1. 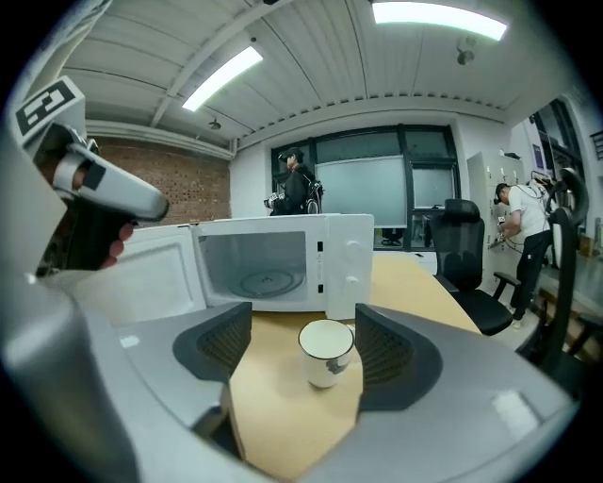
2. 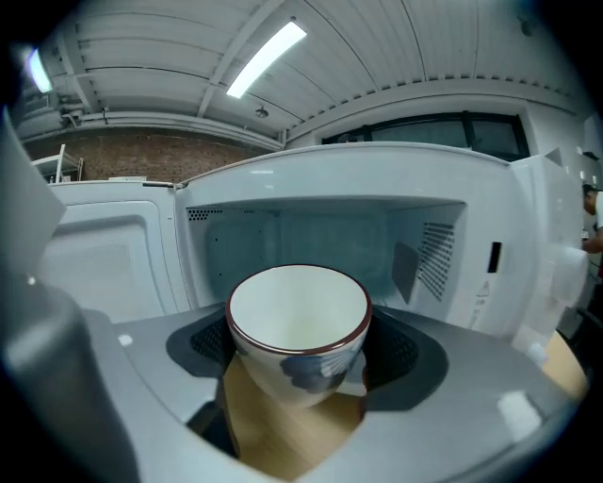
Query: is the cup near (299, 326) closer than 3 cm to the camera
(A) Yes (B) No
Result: B
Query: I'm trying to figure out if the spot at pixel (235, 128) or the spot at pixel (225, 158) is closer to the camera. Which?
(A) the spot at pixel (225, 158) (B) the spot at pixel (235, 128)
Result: B
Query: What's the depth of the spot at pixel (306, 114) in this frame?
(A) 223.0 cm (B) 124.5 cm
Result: A
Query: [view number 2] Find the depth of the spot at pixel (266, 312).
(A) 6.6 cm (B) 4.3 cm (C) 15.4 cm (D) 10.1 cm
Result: A
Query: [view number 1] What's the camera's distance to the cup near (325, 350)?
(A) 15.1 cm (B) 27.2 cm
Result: A
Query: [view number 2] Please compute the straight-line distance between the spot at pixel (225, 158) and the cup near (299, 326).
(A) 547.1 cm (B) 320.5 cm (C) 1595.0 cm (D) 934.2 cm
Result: B
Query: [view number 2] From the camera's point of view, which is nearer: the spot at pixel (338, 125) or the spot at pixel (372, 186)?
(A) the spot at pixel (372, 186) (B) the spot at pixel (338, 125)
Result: A
